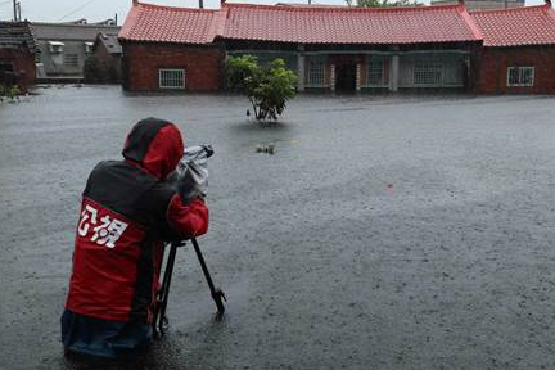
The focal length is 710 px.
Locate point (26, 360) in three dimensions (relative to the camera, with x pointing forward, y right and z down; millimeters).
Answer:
(4066, -1436, 1004)

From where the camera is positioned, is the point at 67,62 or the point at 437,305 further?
the point at 67,62

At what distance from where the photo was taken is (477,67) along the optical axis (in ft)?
112

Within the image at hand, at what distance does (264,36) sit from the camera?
3379cm

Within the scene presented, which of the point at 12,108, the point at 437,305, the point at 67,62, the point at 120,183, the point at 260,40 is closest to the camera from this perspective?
the point at 120,183

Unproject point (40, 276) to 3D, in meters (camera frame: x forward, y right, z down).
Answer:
(5.61, -1.86, 0.72)

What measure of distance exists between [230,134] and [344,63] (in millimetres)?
21489

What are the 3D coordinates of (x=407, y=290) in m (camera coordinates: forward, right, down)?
(5.20, 0.97, 0.79)

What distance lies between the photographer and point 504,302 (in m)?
4.91

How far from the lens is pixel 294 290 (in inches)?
206

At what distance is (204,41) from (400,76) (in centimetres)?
1005

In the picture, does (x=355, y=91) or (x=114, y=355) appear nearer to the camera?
(x=114, y=355)

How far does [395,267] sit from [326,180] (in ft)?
13.9

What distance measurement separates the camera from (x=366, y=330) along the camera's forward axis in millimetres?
4454

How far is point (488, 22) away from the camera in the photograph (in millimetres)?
35847

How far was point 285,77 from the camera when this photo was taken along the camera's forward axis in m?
17.4

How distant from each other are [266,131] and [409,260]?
10.3 meters

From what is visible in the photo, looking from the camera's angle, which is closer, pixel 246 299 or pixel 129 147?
pixel 129 147

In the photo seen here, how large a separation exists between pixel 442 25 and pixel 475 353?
109 ft

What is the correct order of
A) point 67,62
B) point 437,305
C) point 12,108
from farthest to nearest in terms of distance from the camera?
point 67,62 → point 12,108 → point 437,305

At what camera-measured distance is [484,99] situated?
2876 centimetres

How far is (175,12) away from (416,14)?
12176mm

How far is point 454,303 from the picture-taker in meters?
4.91
